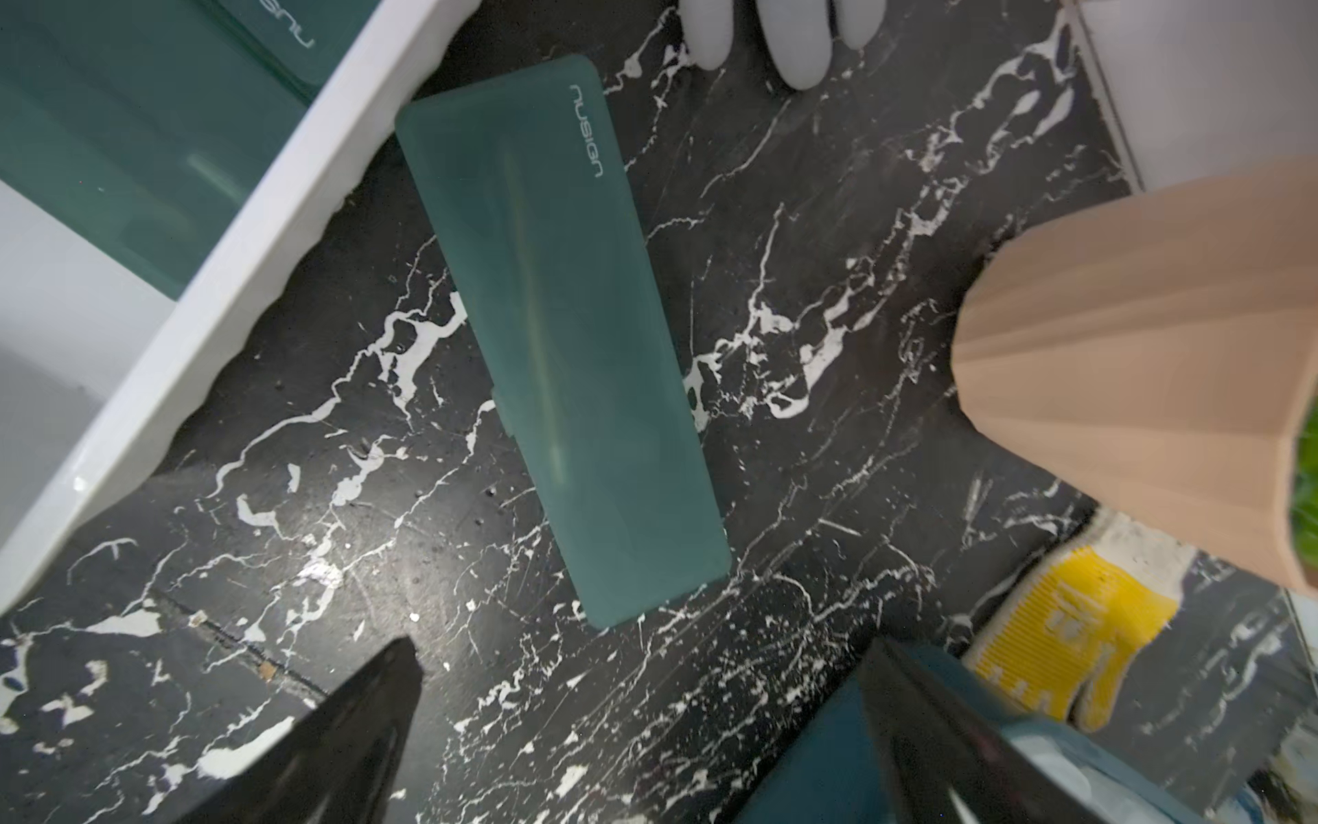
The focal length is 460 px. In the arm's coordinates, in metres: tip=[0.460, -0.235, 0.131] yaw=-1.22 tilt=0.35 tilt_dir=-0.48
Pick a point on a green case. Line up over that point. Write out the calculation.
Green case: pixel (510, 144)
Where the gripper would land: (586, 485)
Error right in the picture: about -0.020 m
Error up in the picture: about 0.113 m
Picture right, in the arm's axes = (cos(yaw), sin(yaw)) = (cos(-1.22), sin(-1.22)) = (0.344, -0.939)
Picture up, in the arm's axes = (-sin(yaw), cos(yaw)) = (0.939, 0.344)
Move = error right * picture right + error up * picture up = -0.020 * (0.344, -0.939) + 0.113 * (0.939, 0.344) = (0.099, 0.058) m
Goal = tip + move = (0.460, -0.235) + (0.099, 0.058) = (0.559, -0.177) m
Length of the move = sqrt(0.099^2 + 0.058^2) = 0.115 m
Already lined up (within 0.02 m)? 0.115 >= 0.02, so no
